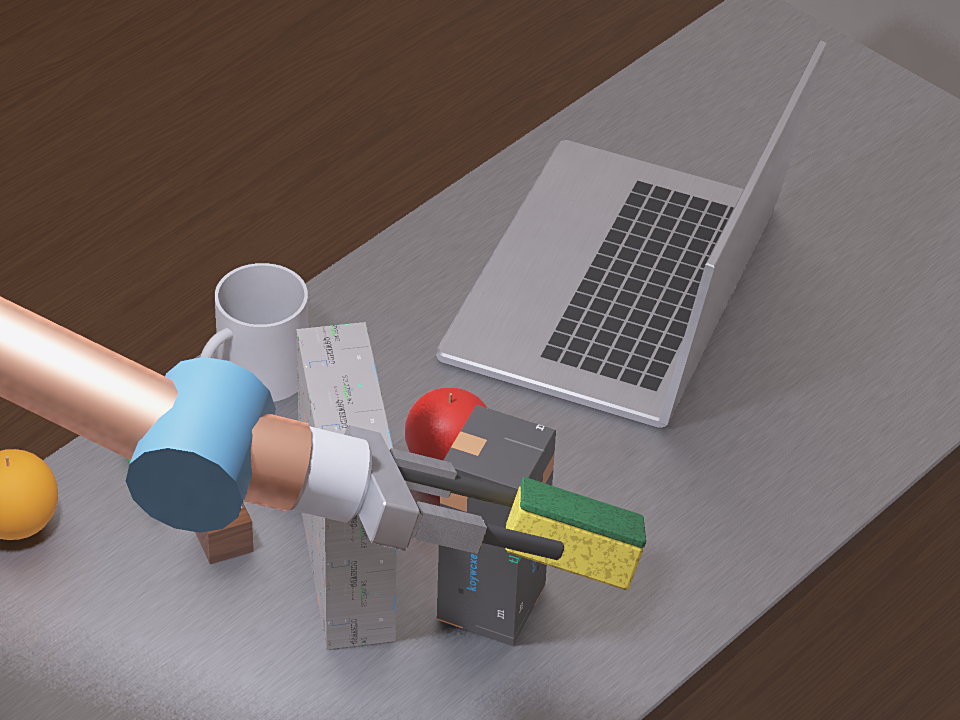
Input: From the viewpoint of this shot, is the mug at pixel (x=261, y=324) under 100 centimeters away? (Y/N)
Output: N.
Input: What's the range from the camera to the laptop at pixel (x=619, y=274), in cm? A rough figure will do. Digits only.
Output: 264
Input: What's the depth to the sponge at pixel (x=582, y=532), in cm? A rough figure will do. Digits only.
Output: 203
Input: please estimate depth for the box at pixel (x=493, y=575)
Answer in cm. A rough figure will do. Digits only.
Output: 229
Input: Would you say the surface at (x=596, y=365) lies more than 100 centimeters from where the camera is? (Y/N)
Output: Y.
